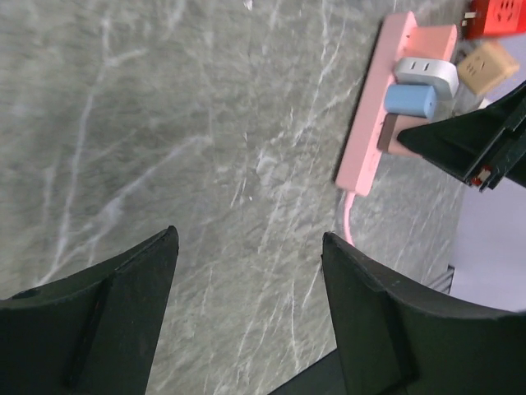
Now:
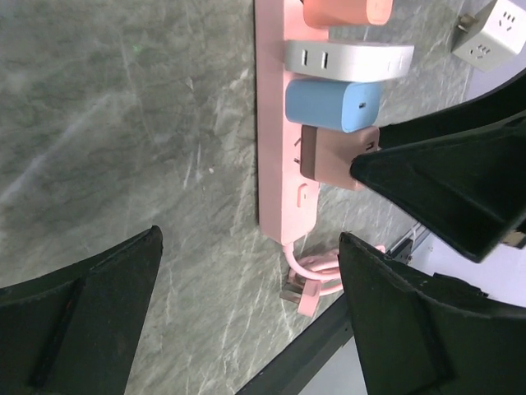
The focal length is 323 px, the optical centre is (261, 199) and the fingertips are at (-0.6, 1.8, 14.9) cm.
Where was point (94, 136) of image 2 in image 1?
[183, 160]
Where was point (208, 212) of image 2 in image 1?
[244, 229]
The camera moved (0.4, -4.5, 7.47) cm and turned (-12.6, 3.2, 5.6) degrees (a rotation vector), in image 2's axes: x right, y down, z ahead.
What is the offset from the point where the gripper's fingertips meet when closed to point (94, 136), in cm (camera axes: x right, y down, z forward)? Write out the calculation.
Match in image 1: (183, 160)
Lens distortion: small
With the camera's turn undone = (183, 160) rotated by (12.6, -3.2, -5.6) degrees = (152, 93)
Parallax in x = 152 - 94 = 58 px
Pixels from centre = 152 - 261 = -109 px
Depth = (focal length * move right - pixels from centre * move ahead) / parallax = (323 * 0.4 - (-109) * 7.47) / 58 = (129.2 - (-814.23)) / 58 = 943.43 / 58 = 16.3 cm
Right of the camera ≈ -8.6 cm
Down from the camera ≈ -3.2 cm
From the fingertips = (right, down, depth) - fingertips = (-8.6, -3.2, 16.3) - (-0.6, 1.8, 14.9) = (-8.0, -5.0, 1.4) cm
Between the fingers? no
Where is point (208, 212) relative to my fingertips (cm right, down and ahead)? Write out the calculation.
Match in image 1: (244, 229)
Lens distortion: small
With the camera's turn undone = (244, 229) rotated by (12.6, -3.2, -5.6) degrees = (225, 160)
Parallax in y = 160 - 212 = -52 px
Pixels from centre = 160 - 199 = -39 px
Depth = (focal length * move down - pixels from centre * move ahead) / parallax = (323 * (-4.5) - (-39) * 7.47) / (-52) = (-1453.5 - (-291.33)) / (-52) = -1162.17 / (-52) = 22.3 cm
Right of the camera = (x - centre x) * depth / focal length = (208 - 261) * 22.3 / 323 = -3.7 cm
Down from the camera = (y - centre y) * depth / focal length = (212 - 199) * 22.3 / 323 = 0.9 cm
From the fingertips = (right, down, depth) - fingertips = (-3.7, 0.9, 22.3) - (-0.6, 1.8, 14.9) = (-3.1, -0.9, 7.4) cm
Between the fingers? no
